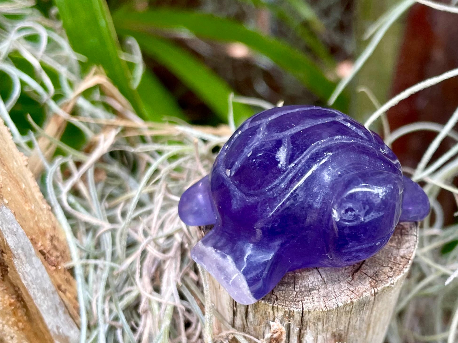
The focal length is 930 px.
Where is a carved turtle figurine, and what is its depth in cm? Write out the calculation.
Pixel: (296, 198)
Edge pixels: (190, 225), (399, 164)
Span in the image = √((399 - 190)² + (225 - 164)²) = 218 px
Real span ≈ 4.2 cm
Distance from the camera = focal length × real span / span in the image = 930 × 4.2 / 218 = 17.9 cm
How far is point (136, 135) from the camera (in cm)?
24.4
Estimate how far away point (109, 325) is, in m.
0.22
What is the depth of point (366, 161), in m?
0.18
